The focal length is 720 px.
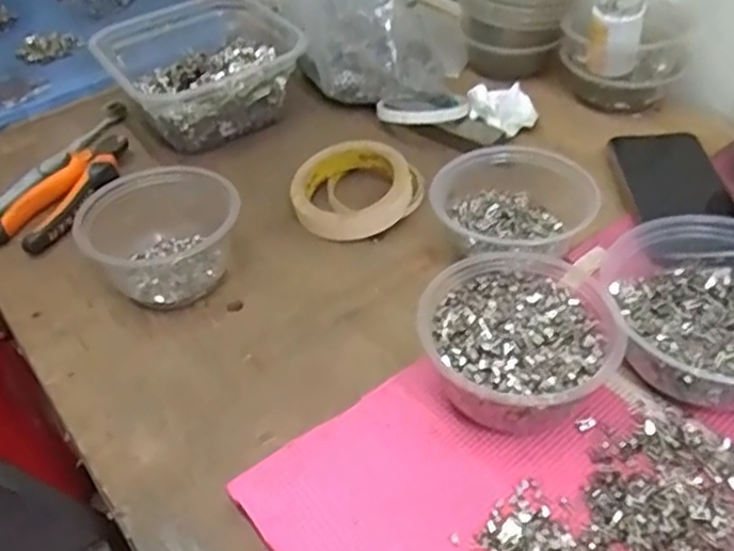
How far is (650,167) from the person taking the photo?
2.419ft

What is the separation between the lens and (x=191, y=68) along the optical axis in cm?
69.1

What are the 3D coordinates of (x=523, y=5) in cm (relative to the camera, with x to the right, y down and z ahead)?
(14.6, -25.2, 67.6)

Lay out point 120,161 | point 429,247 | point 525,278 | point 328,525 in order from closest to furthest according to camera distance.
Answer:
point 328,525, point 525,278, point 429,247, point 120,161

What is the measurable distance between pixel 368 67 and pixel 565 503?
457mm

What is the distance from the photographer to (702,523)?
38.1 centimetres

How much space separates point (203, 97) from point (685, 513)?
50.0 cm

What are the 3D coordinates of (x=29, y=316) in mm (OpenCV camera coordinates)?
(-250, 30, 537)

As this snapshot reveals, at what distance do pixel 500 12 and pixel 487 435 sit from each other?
432mm

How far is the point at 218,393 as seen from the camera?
1.563ft

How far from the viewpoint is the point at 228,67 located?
2.265ft

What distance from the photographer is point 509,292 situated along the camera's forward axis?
1.464 feet

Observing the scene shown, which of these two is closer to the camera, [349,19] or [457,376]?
[457,376]

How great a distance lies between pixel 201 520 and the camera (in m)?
0.41

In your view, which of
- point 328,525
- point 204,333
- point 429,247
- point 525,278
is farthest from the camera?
point 429,247

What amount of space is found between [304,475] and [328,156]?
0.955ft

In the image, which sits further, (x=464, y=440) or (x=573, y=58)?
(x=573, y=58)

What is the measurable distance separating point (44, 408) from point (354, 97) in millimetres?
808

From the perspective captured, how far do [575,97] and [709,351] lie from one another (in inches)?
14.76

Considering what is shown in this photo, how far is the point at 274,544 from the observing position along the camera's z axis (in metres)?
0.39

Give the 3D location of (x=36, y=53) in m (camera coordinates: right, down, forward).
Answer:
(-0.377, -0.253, 0.827)

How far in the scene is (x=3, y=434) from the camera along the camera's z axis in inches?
45.78

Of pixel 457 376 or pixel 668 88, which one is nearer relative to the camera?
pixel 457 376
